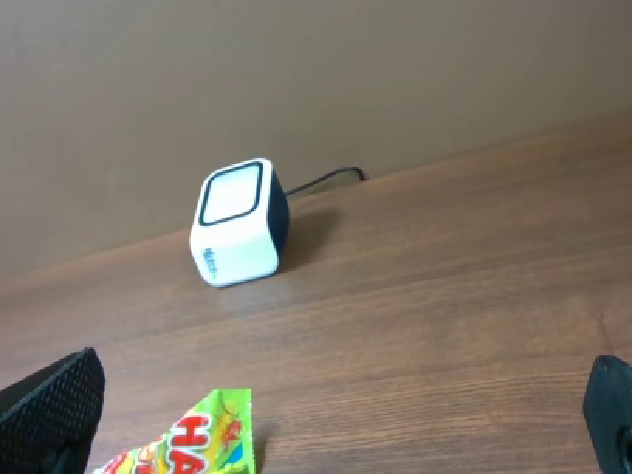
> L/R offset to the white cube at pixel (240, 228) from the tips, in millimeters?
left 106 mm
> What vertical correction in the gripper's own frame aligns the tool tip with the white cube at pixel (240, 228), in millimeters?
down 170 mm
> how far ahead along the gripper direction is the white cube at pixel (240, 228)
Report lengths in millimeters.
approximately 371 mm
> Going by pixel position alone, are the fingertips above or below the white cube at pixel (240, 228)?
below
